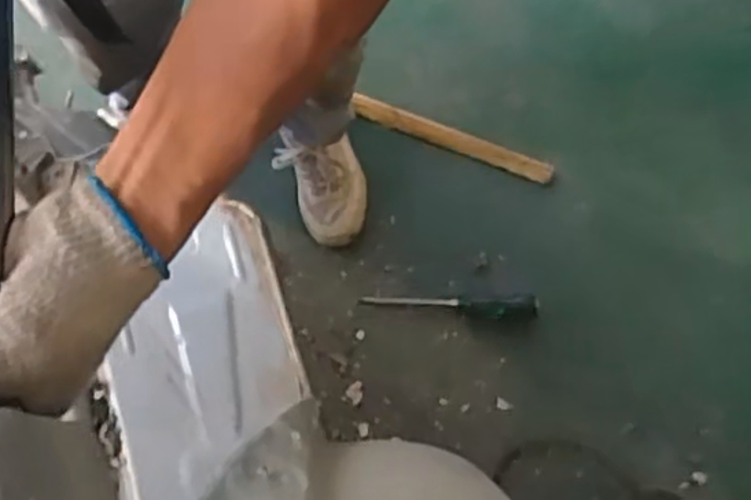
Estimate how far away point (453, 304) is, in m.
1.269
